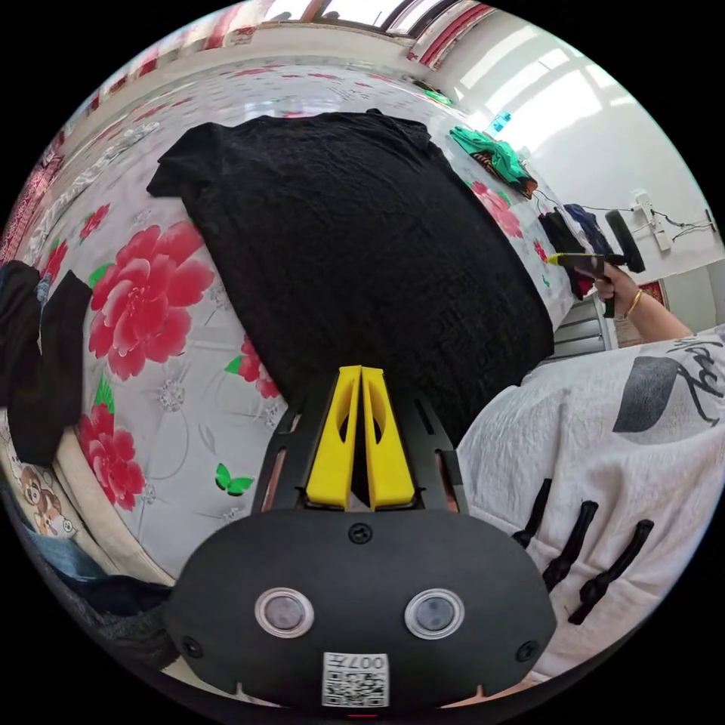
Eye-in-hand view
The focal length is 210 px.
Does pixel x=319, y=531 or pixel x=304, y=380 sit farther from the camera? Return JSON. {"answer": "pixel x=304, y=380"}
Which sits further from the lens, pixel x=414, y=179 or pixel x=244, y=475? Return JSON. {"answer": "pixel x=414, y=179"}
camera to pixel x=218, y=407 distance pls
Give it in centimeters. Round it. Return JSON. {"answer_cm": 18}
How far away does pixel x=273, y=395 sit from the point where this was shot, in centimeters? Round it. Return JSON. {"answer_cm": 20}
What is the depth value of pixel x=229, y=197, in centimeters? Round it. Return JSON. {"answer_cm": 19}
